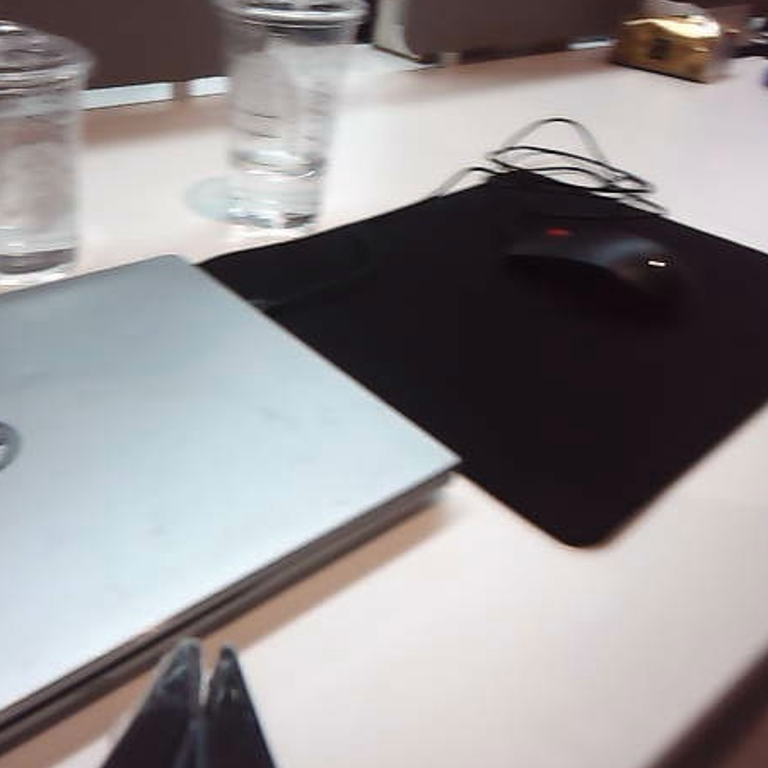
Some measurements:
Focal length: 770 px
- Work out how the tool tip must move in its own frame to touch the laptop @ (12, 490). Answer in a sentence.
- Go 9.1 centimeters left, 9.9 centimeters down and 16.1 centimeters forward.
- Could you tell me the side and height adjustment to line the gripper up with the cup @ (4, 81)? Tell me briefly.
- Just 13.3 centimeters left and 1.4 centimeters up.
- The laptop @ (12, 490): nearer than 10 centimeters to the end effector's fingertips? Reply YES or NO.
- NO
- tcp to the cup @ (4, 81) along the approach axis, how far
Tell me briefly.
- 34.3 centimeters from the fingertips.
